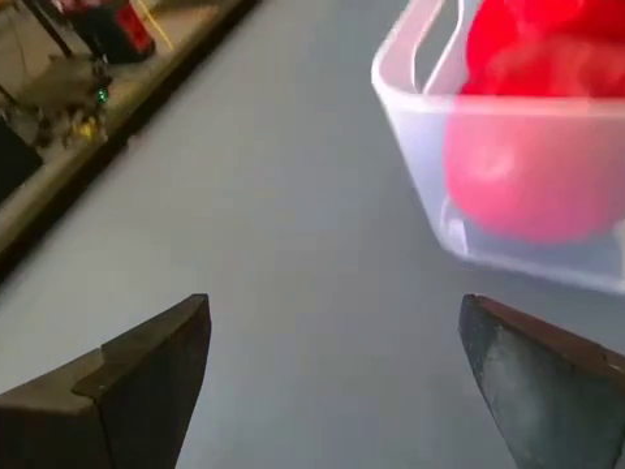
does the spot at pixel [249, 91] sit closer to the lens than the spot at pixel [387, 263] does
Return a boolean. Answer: false
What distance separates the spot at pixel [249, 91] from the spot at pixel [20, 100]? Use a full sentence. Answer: The direct distance between the spot at pixel [249, 91] and the spot at pixel [20, 100] works out to 2.805 metres.
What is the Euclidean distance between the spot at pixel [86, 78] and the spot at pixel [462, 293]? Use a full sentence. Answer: The spot at pixel [86, 78] and the spot at pixel [462, 293] sit about 2.883 metres from each other.
